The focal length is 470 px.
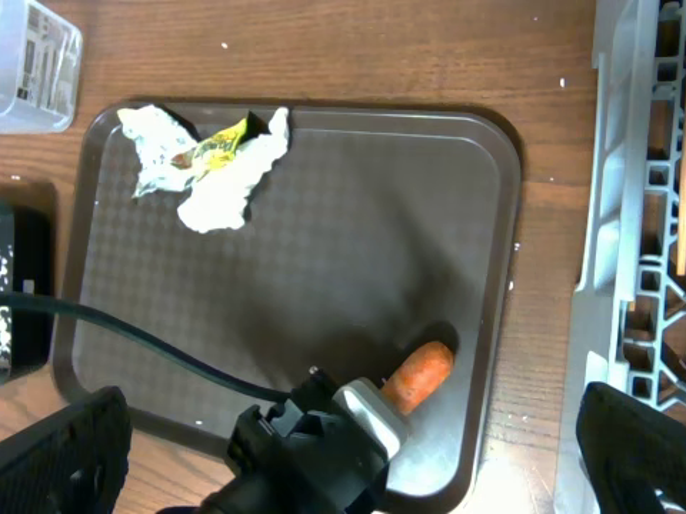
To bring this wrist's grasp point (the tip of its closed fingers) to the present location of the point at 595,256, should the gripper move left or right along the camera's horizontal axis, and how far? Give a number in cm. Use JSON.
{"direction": "right", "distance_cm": 14.9}

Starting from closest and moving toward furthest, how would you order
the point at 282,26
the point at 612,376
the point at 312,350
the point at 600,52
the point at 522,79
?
the point at 612,376 → the point at 600,52 → the point at 522,79 → the point at 312,350 → the point at 282,26

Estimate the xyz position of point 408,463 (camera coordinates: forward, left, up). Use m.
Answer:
(0.348, -0.049, -0.155)

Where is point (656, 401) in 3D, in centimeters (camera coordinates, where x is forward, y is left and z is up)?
(28.3, -19.3, -8.9)

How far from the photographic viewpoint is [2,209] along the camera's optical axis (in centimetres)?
48.5

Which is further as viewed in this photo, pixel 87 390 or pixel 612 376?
pixel 87 390

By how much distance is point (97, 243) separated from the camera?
0.46 meters

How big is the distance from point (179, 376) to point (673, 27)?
1.511ft

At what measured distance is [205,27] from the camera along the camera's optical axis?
43.3cm

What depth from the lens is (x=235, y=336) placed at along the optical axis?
40.3 cm

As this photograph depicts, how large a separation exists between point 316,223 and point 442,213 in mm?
102

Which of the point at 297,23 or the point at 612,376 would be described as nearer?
the point at 612,376

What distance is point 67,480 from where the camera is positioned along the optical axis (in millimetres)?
77

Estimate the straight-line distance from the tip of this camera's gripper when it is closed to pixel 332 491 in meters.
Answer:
0.16

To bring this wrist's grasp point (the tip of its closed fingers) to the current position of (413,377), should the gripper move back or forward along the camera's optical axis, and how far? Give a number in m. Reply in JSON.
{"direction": "forward", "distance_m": 0.221}

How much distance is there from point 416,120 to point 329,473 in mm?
254

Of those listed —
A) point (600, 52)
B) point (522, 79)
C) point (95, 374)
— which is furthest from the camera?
point (95, 374)

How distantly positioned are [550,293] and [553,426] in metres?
0.09

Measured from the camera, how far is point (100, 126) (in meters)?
0.46

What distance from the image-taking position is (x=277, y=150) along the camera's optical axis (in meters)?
0.39

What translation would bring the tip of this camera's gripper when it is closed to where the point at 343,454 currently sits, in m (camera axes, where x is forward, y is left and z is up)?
(0.143, -0.001, -0.067)

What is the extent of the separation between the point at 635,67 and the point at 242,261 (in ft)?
1.01

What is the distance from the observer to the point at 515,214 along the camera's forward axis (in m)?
0.33

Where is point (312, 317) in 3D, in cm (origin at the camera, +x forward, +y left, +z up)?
(38.0, 2.5, -5.0)

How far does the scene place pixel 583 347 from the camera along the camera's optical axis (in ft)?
0.91

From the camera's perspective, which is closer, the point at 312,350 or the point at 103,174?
the point at 312,350

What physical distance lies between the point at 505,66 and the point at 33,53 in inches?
16.60
